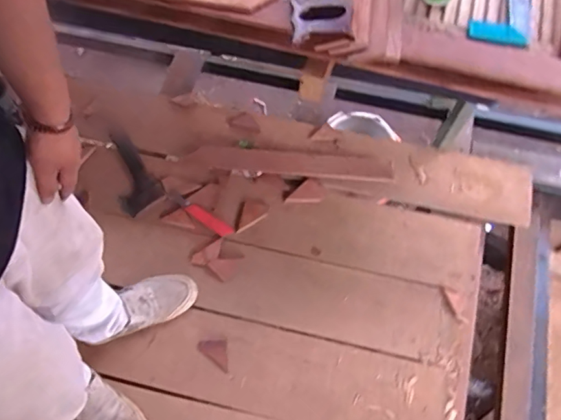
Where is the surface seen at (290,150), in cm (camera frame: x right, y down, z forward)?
(2.8, -16.2, 135.5)

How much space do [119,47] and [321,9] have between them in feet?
2.740

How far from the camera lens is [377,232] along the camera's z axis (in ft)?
4.164

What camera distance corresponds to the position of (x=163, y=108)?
4.597 feet

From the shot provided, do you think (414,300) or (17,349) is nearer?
(17,349)

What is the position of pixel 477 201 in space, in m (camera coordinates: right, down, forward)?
(0.507, -0.021, 1.302)

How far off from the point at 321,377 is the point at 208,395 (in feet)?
0.842

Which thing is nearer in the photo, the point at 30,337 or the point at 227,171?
the point at 30,337

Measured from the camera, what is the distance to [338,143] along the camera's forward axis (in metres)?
1.352

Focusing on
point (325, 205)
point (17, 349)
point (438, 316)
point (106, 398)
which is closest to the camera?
point (17, 349)

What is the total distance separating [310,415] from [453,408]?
0.351 metres

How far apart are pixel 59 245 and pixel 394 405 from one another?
787mm

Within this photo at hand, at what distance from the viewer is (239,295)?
46.77 inches

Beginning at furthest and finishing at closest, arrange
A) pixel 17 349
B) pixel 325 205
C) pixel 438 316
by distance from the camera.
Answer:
pixel 325 205, pixel 438 316, pixel 17 349

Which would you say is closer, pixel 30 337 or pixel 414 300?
pixel 30 337

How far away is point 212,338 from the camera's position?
1.148 meters

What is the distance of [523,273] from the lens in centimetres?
130.2

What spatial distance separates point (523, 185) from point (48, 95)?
118.8 centimetres

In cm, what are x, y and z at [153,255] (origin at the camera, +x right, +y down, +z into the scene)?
(-31.6, 11.3, 120.9)

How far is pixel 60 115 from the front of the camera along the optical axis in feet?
1.754

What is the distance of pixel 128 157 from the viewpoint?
4.275 ft

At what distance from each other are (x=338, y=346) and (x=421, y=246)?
33.0 centimetres

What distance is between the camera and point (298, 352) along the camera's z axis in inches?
45.07
